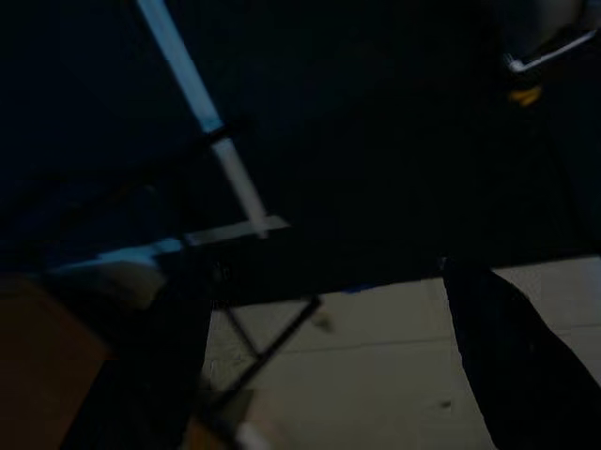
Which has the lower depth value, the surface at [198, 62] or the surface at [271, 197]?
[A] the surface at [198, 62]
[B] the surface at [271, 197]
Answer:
A
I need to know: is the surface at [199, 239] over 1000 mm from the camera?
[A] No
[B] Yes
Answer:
A
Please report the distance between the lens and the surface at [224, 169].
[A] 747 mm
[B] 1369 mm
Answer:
A
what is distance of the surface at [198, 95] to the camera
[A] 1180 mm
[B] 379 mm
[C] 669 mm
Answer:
C
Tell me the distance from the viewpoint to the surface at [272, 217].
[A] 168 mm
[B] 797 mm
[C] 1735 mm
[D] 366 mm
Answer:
B
